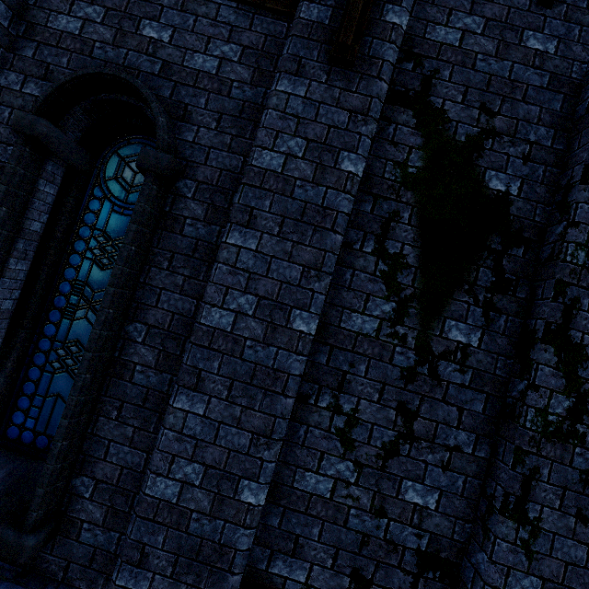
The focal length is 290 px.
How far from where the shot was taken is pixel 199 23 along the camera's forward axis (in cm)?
307

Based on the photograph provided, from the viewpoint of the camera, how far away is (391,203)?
9.57 ft

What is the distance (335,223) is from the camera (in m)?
2.62

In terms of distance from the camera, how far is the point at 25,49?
3.08 m

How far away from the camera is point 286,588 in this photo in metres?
2.68

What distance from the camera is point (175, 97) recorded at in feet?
9.91

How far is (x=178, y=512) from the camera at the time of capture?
2457 mm

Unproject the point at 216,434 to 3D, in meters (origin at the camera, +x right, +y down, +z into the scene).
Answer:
(-0.66, 1.19, 2.50)

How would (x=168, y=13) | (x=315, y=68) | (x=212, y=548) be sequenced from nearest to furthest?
(x=212, y=548), (x=315, y=68), (x=168, y=13)

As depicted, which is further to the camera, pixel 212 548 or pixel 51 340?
pixel 51 340

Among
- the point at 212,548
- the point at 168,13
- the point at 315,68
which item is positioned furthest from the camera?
the point at 168,13

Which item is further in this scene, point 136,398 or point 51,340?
point 51,340

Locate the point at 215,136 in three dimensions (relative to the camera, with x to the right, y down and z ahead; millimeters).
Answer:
(-797, -1599, 2984)

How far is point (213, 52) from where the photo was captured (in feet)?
10.0

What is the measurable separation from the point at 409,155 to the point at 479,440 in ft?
9.23

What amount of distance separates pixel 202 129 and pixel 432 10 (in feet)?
8.79

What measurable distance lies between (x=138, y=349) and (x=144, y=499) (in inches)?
50.0

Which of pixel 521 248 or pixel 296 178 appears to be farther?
pixel 521 248

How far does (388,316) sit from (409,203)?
3.71 feet

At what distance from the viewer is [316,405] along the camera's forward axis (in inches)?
110

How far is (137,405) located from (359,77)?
12.1 feet

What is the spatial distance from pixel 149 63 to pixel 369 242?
292 centimetres

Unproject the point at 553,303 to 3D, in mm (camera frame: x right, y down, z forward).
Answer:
(2258, 76, 2566)
